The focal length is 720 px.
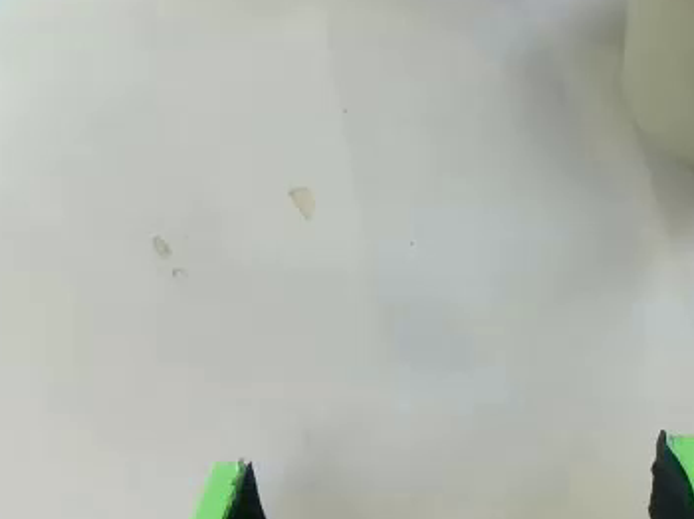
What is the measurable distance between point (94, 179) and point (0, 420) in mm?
111

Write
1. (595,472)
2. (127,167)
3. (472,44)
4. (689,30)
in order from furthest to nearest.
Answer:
(127,167) > (472,44) > (595,472) > (689,30)

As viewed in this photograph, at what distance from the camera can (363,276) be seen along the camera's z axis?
0.246 metres

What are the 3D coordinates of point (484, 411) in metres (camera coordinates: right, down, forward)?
(0.045, 0.050, 0.231)

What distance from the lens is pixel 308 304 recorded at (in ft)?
0.821

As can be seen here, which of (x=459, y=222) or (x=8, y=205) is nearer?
(x=459, y=222)

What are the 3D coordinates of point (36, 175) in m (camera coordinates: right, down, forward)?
(-0.133, -0.036, 0.288)

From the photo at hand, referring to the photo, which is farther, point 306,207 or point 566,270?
point 306,207

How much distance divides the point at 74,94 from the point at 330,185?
4.90 inches

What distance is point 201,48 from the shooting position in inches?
10.81

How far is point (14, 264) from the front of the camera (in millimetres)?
285

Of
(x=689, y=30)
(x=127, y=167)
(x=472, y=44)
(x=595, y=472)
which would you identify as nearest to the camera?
(x=689, y=30)

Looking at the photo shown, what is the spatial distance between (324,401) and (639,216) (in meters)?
0.124

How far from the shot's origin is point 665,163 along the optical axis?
225mm

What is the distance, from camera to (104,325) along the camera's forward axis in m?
0.270

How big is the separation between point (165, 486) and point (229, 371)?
5.2 centimetres

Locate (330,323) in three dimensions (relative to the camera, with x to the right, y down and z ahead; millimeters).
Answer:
(-6, 22, 247)

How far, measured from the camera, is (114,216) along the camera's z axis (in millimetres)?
275

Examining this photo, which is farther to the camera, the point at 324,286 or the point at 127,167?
the point at 127,167

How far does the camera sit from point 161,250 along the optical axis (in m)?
0.267

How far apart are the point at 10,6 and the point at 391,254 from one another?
0.222 m

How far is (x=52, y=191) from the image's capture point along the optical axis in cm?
28.5

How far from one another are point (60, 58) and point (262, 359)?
0.163 metres
